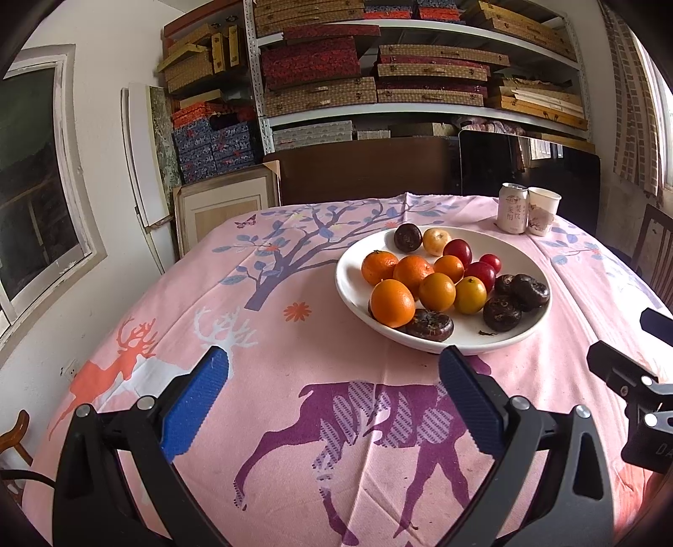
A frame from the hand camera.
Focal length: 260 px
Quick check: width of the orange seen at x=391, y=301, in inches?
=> I'd put it at 1.5 inches.
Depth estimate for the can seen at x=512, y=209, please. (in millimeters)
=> Roughly 385 millimeters.
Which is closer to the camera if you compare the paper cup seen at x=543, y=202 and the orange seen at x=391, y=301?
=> The orange sits closer.
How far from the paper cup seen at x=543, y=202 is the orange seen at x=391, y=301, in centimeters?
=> About 40.2 centimeters apart.
